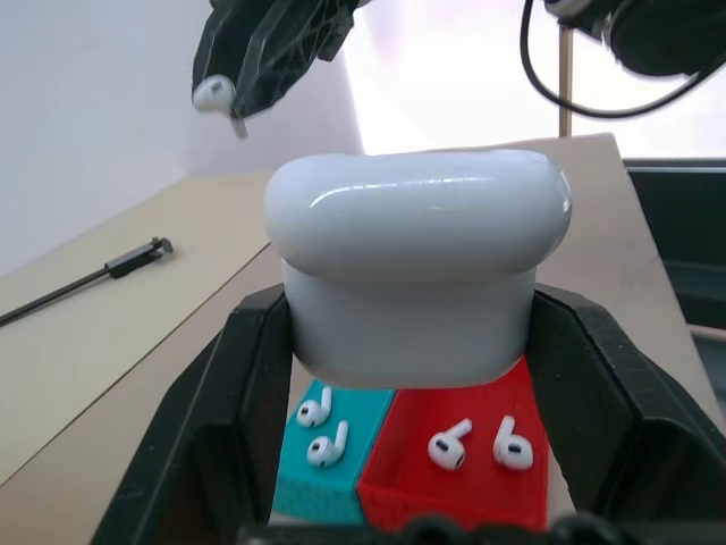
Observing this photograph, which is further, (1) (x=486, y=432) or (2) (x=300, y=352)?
(1) (x=486, y=432)

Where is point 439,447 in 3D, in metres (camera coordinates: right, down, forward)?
(0.038, 0.083, 0.216)

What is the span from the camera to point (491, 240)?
2.77 inches

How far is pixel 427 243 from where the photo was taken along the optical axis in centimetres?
7.2

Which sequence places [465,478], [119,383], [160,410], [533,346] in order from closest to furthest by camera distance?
[160,410] < [533,346] < [465,478] < [119,383]

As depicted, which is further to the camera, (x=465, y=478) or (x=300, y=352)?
(x=465, y=478)

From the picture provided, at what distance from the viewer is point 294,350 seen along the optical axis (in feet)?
0.32

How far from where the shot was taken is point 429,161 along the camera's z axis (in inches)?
2.85

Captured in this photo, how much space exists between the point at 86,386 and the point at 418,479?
0.874ft

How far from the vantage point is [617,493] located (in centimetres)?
6.4

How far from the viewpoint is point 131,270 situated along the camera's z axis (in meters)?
0.51

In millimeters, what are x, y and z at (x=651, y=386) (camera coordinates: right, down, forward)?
(41, 16, 62)

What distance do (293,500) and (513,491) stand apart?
9.9 cm

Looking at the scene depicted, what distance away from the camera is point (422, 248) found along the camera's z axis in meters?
0.07

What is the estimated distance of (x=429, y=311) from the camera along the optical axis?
0.09 m

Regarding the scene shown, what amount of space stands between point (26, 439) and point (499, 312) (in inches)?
13.53

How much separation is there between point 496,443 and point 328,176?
18.7cm

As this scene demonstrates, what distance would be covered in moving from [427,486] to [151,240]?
0.52 m

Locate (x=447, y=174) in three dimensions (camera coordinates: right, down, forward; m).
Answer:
(0.014, -0.016, 0.070)

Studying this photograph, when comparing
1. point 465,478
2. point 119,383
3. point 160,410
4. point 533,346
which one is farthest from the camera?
point 119,383

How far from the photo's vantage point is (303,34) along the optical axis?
0.413 feet

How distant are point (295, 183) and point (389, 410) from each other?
17.1cm

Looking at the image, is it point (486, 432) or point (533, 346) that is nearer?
point (533, 346)
